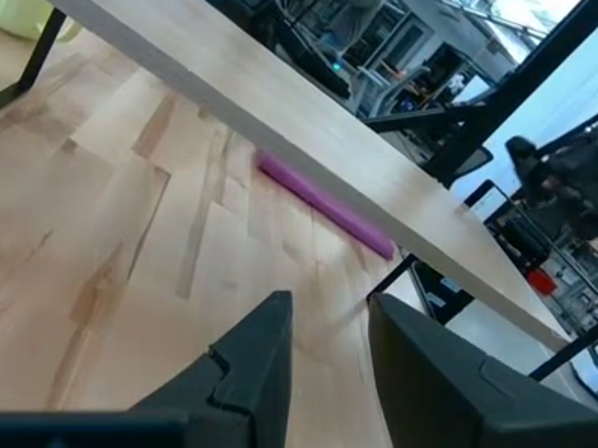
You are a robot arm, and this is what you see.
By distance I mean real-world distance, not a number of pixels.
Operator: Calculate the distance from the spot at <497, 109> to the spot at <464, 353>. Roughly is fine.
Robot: About 70 cm
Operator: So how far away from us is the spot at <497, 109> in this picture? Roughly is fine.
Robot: About 70 cm
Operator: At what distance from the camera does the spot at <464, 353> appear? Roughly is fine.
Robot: About 8 cm
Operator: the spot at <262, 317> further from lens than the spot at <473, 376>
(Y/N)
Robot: Y
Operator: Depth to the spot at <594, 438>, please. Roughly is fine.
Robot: About 4 cm
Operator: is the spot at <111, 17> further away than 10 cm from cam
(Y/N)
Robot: Y
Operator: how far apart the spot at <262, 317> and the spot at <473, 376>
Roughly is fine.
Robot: About 4 cm
